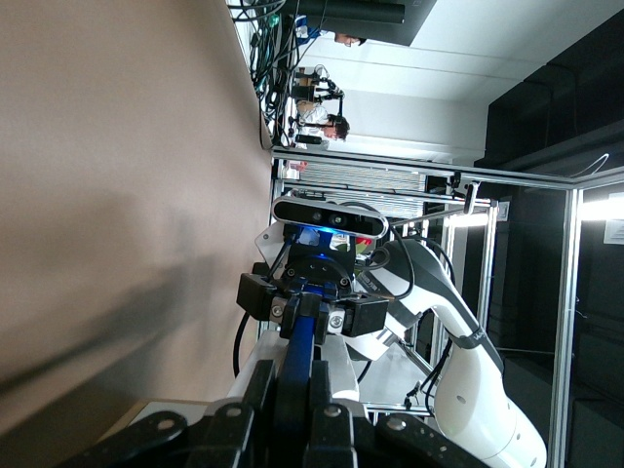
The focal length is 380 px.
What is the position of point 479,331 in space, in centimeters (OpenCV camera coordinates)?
(26.0, 14.7, 59.6)

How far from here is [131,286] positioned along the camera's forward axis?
342mm

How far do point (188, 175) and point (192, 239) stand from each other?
9.0cm

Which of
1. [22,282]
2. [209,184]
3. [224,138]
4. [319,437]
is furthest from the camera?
[224,138]

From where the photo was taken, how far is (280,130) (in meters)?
1.432

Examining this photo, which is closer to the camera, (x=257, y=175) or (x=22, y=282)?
(x=22, y=282)

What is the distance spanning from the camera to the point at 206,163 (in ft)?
1.794

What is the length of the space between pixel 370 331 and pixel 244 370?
13.9 centimetres

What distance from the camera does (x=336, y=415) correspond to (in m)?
0.115

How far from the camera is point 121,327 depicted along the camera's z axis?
0.330m

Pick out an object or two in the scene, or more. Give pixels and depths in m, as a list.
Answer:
- handle (298, 344): 0.180 m

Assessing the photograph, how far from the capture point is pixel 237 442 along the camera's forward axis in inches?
3.83

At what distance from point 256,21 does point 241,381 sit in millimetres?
820

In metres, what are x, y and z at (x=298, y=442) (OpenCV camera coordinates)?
(-0.005, 0.067, 0.123)

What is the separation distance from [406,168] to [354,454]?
138.7cm

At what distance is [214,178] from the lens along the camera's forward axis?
607 millimetres

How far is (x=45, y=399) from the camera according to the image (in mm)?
236

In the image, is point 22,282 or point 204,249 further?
point 204,249
